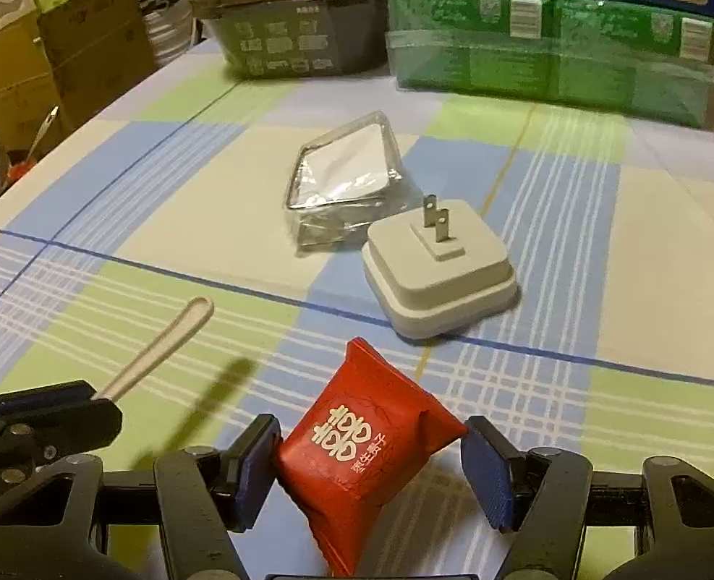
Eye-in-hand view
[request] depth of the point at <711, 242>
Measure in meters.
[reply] It's 0.247m away.
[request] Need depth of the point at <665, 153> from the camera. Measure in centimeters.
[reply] It's roughly 31.1cm from the lens.
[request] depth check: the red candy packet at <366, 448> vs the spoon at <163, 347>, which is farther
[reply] Looks like the spoon.
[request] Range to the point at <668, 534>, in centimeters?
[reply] I'd say 6.0cm.
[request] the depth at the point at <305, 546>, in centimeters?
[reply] Approximately 17.1cm.
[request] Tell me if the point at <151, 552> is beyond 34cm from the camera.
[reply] no
